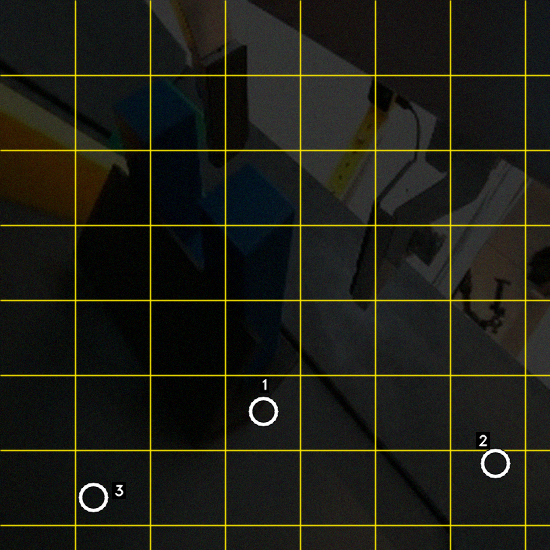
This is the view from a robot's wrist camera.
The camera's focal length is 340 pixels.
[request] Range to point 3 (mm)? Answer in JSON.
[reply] {"result_mm": 106}
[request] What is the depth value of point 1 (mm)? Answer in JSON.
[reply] {"result_mm": 226}
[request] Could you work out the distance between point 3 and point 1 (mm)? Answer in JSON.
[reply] {"result_mm": 132}
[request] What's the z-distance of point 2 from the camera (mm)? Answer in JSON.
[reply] {"result_mm": 338}
